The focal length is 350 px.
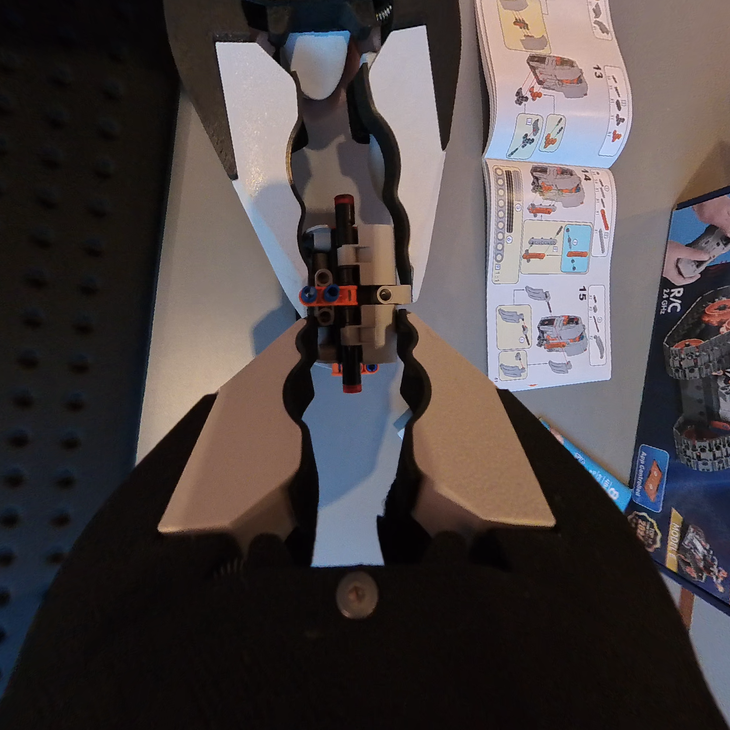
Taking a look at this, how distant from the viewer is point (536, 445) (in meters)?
0.08

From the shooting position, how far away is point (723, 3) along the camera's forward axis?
1.055 ft

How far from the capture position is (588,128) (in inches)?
10.67

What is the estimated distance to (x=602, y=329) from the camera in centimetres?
31.3

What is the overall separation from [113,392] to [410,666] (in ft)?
0.72

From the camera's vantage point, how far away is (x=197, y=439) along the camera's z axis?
0.08 meters

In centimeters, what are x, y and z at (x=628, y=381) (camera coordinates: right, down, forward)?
(24.3, 1.4, 32.8)

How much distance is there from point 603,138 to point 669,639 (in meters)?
0.35

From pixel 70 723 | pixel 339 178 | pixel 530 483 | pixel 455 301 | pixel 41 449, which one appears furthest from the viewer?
pixel 455 301

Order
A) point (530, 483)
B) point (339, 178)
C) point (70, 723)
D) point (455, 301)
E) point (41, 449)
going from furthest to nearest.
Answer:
point (455, 301) > point (339, 178) > point (41, 449) > point (530, 483) > point (70, 723)

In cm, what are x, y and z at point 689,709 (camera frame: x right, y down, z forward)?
(4.0, 4.2, 4.6)

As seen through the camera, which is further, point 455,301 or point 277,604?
point 455,301

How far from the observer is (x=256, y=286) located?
23.5 cm

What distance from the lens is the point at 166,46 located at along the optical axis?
0.639 ft

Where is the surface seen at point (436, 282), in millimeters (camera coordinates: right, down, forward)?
(55, -65, 269)

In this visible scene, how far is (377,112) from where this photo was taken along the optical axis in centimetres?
12.7

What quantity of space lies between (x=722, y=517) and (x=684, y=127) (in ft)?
1.12

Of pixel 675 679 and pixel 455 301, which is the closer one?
pixel 675 679

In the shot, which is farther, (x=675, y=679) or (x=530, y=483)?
(x=530, y=483)

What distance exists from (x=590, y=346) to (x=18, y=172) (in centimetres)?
41.1

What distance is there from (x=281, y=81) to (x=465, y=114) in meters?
0.20

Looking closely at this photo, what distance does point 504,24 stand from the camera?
0.841 feet

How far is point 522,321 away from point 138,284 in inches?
10.91
